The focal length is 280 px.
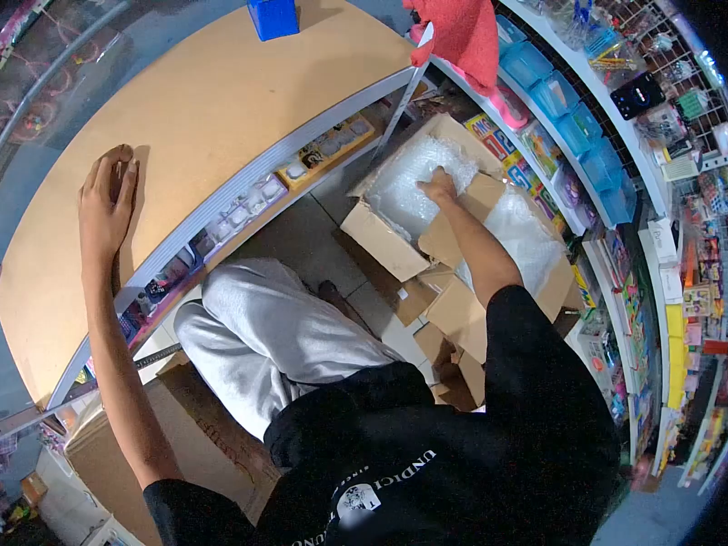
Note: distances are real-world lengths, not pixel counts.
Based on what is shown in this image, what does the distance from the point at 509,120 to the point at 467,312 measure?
0.638 metres

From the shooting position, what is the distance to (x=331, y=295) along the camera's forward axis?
101.9 centimetres

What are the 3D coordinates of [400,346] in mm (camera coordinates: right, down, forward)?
(146, 285, 1064)

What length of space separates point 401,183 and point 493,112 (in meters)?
0.426

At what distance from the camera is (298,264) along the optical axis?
98.9cm

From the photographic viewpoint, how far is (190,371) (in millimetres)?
565

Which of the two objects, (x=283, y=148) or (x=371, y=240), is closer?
(x=283, y=148)

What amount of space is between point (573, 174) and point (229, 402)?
1.143m

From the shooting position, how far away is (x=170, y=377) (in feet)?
1.714

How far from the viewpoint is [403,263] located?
0.617 metres

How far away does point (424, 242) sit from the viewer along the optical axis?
1.976 ft

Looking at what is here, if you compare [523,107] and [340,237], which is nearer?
[523,107]

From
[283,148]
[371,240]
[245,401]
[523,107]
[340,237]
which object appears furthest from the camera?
[340,237]

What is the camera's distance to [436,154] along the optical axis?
66.7 centimetres

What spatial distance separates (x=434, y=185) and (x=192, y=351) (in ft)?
1.962

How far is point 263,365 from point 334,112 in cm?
43.6

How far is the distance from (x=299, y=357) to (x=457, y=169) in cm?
53.9

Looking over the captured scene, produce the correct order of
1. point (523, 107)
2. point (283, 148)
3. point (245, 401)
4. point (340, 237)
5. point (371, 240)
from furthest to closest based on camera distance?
point (340, 237)
point (523, 107)
point (371, 240)
point (245, 401)
point (283, 148)

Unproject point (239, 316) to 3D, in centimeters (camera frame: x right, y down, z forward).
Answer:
(-21.5, 7.6, 44.9)

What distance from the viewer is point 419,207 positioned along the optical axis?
2.143 ft

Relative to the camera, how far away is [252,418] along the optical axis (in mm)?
428

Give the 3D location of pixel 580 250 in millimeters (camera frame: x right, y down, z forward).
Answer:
(914, -98, 917)

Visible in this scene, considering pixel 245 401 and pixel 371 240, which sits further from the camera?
pixel 371 240
